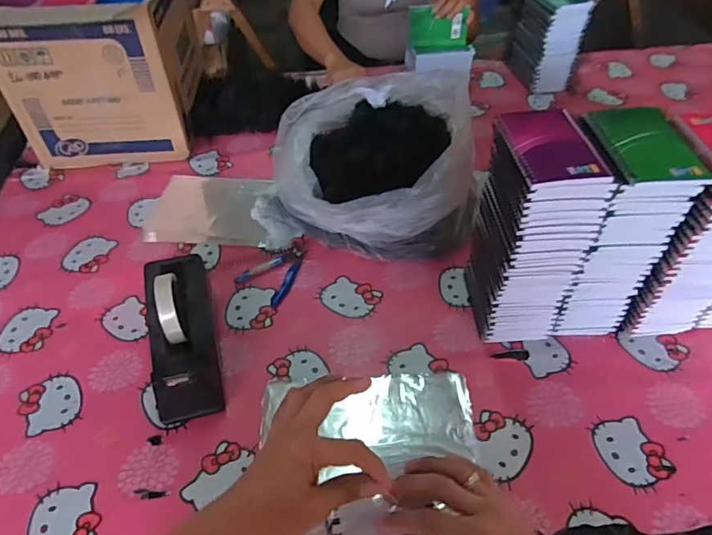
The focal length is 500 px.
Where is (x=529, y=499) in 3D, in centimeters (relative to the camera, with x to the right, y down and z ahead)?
(19.4, 26.0, 56.3)

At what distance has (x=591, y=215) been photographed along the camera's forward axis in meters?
0.528

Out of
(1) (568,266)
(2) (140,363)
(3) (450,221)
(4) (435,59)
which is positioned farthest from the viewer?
(4) (435,59)

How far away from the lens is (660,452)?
0.590 m

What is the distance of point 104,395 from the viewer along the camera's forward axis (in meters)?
0.654

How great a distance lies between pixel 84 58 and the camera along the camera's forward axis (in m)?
0.864

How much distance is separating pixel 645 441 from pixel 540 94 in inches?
33.68

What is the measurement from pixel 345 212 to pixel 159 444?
393mm

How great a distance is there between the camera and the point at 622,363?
678mm

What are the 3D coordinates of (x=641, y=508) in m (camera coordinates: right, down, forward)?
(0.312, 0.263, 0.548)

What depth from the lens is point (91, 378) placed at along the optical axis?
2.208 ft

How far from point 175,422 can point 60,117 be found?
65.7 cm

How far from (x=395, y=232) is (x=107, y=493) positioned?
1.627ft

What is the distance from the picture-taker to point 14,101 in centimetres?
91.2

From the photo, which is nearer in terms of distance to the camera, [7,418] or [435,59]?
[7,418]

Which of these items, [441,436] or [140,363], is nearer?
[441,436]

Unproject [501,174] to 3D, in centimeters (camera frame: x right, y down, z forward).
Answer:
(17.8, -11.3, 61.5)

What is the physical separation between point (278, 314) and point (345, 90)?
42.6 cm

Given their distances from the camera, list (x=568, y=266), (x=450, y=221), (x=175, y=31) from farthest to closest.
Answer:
1. (x=175, y=31)
2. (x=450, y=221)
3. (x=568, y=266)

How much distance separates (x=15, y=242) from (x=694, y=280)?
102.6cm

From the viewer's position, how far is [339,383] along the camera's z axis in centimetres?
43.9

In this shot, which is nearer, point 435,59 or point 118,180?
point 118,180

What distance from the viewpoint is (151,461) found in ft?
1.942
